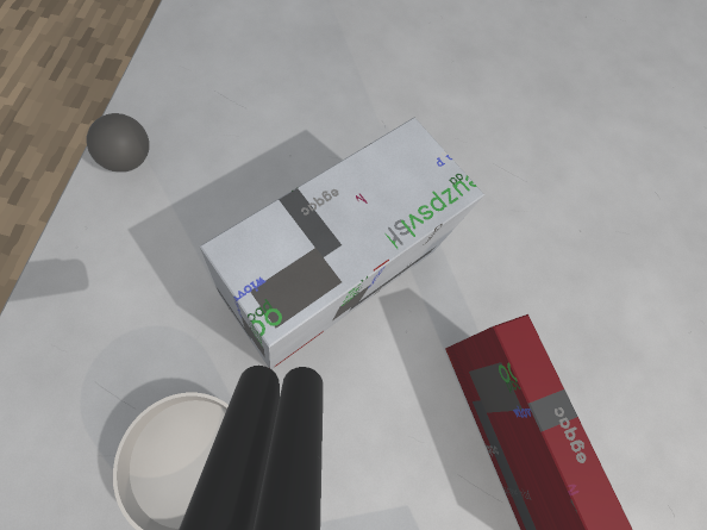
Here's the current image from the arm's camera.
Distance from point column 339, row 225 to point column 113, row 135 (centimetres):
17.1
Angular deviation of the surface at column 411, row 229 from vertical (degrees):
90
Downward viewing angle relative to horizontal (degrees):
69
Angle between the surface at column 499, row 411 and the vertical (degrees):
0
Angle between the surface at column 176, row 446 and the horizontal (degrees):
0
